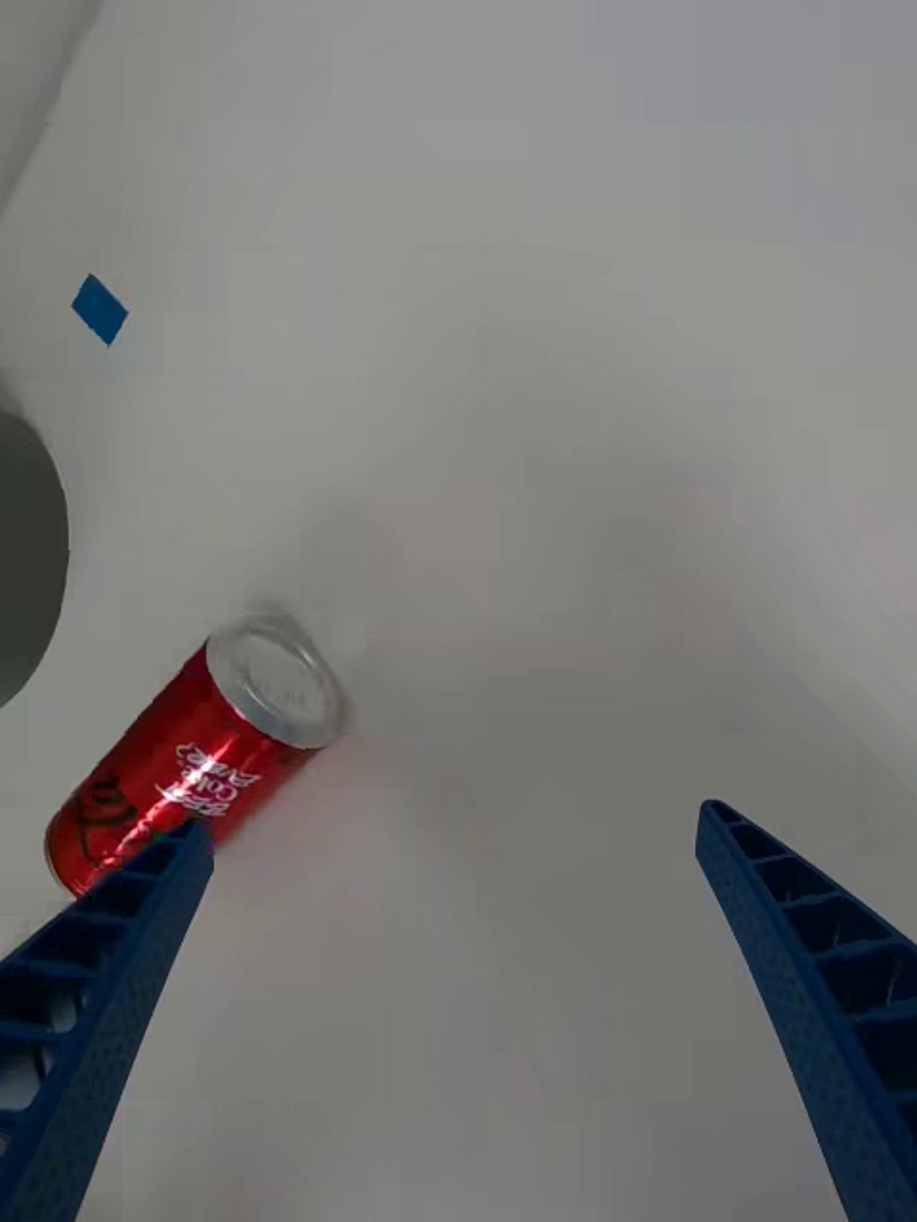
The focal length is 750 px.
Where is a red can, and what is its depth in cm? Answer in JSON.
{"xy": [247, 711], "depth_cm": 22.5}
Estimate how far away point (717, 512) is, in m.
0.215
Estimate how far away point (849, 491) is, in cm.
20.0
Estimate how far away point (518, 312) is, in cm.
24.8
